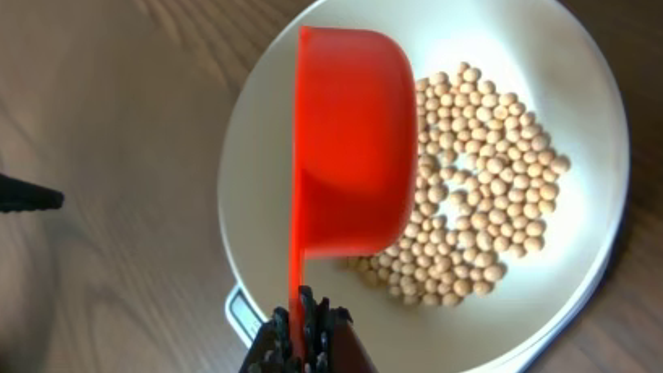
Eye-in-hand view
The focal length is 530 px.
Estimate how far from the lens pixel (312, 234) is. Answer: Roughly 0.102 metres
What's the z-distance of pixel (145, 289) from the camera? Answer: Roughly 0.407 metres
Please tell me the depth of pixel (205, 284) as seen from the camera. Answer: Roughly 0.377 metres
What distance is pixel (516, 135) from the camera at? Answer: Roughly 0.244 metres
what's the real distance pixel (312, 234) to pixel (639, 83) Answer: Roughly 0.228 metres
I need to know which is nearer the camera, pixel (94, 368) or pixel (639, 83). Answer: Pixel (639, 83)
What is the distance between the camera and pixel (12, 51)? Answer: Roughly 0.578 metres
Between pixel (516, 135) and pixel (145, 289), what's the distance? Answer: Roughly 0.301 metres
